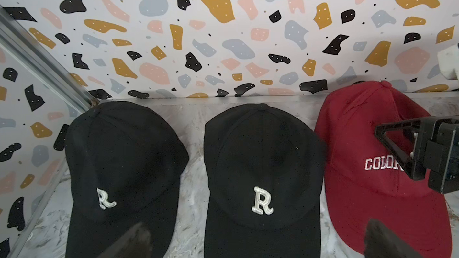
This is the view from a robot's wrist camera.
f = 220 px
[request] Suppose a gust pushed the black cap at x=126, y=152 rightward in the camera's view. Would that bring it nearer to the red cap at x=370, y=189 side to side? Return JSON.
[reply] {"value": "yes"}
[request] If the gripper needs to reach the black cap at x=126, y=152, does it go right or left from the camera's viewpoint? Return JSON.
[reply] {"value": "left"}
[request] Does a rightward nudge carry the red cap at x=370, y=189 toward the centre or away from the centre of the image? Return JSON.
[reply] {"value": "away from the centre"}
